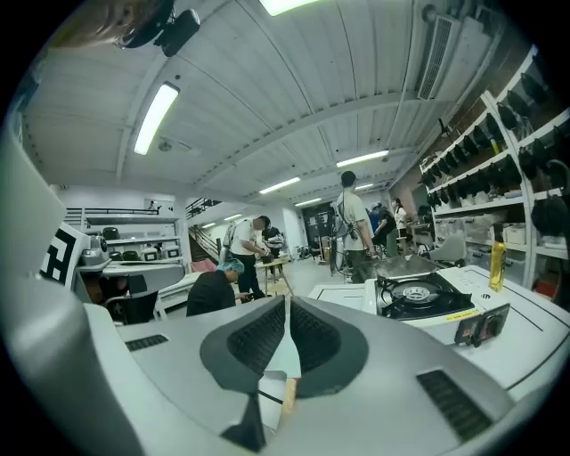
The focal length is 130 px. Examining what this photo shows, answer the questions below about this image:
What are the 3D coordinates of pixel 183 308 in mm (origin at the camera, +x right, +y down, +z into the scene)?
(-2224, 1680, 2216)

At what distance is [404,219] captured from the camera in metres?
2.863

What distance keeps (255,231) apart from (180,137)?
6.936 ft

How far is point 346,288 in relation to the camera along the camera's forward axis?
1.931ft

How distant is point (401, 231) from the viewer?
2.970 meters

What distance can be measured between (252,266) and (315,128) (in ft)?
9.210

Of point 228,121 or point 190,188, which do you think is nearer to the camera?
point 228,121

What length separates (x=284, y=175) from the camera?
4.031m

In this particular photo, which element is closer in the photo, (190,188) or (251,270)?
(251,270)

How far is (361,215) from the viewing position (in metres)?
1.414

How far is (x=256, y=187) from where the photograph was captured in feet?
14.865

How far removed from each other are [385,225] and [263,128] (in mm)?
2896

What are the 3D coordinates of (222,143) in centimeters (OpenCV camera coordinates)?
(-124.2, -164.0, 214.8)

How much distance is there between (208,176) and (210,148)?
982 millimetres

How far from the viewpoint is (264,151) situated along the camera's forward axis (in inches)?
106.31

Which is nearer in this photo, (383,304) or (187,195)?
(383,304)

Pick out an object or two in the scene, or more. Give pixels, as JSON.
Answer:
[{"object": "stove", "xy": [414, 296]}, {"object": "pan", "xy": [285, 356]}]

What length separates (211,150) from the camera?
2.229 meters
